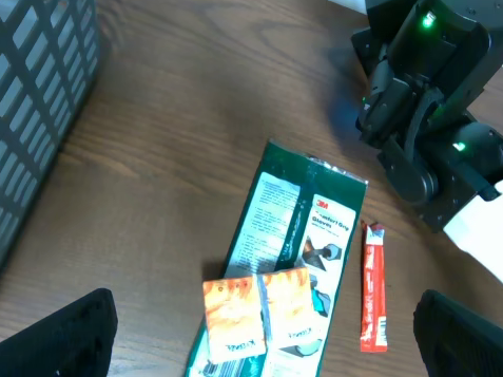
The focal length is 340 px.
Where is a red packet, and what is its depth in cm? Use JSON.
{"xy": [373, 309], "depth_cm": 39.9}
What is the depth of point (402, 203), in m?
0.47
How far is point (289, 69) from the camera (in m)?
0.48
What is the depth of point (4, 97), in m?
0.22
